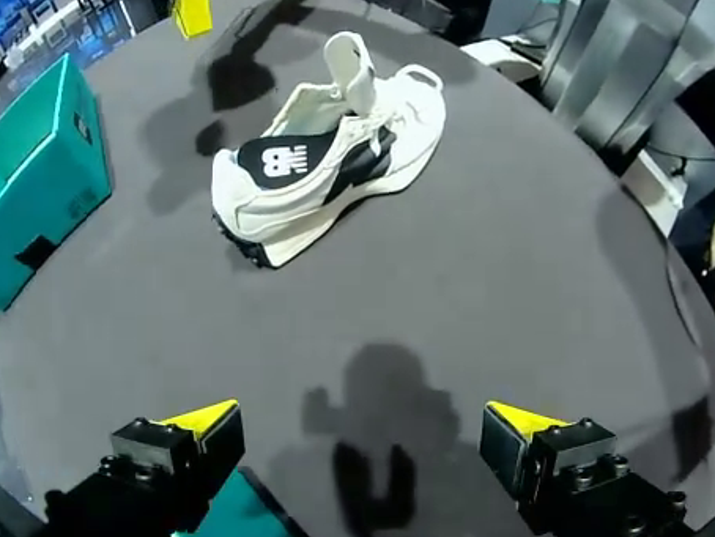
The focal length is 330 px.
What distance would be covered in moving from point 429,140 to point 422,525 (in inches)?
15.29

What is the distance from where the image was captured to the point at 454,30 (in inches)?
48.81

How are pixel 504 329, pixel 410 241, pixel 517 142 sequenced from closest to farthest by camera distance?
pixel 504 329 → pixel 410 241 → pixel 517 142

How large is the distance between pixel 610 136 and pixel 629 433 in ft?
2.34

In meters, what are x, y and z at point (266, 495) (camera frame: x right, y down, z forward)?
(-0.086, 0.203, 0.244)

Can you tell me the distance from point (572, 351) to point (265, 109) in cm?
48.7

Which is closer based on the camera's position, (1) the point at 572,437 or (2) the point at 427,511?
(1) the point at 572,437

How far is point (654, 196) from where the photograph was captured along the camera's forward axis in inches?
25.42

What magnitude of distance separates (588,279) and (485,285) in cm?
13.7

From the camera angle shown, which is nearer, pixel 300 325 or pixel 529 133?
pixel 300 325

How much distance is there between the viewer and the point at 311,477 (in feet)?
0.82

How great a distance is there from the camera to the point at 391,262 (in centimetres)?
32.8

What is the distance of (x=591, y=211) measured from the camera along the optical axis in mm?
354

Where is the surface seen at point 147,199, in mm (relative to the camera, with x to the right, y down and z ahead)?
(-273, -93, 365)

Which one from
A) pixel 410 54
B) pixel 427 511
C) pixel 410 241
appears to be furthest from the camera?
pixel 410 54

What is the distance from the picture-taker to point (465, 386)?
0.921 ft

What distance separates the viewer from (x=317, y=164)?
0.915 ft

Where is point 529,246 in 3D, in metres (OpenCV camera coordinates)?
(0.190, -0.027, 0.334)

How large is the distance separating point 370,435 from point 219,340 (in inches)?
6.59

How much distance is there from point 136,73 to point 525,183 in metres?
0.76

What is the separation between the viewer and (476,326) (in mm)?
302

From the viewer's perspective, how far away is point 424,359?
29.1 cm

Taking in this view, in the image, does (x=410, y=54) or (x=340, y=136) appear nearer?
(x=340, y=136)
